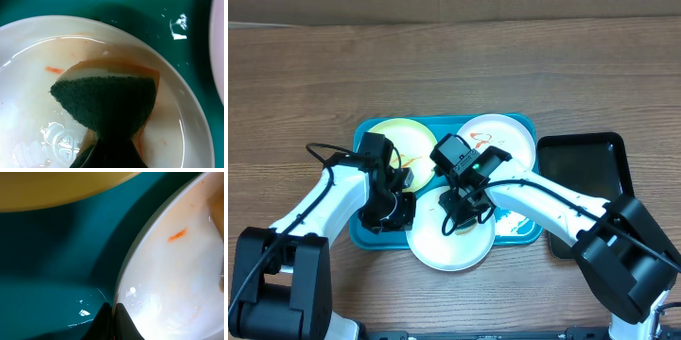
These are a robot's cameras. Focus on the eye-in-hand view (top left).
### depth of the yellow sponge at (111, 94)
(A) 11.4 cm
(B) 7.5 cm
B

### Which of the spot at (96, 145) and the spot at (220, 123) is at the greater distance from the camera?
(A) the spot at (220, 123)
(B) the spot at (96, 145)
A

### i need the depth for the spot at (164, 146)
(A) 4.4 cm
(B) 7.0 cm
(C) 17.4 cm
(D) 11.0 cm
D

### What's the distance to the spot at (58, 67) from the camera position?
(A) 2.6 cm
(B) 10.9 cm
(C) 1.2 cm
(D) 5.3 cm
B

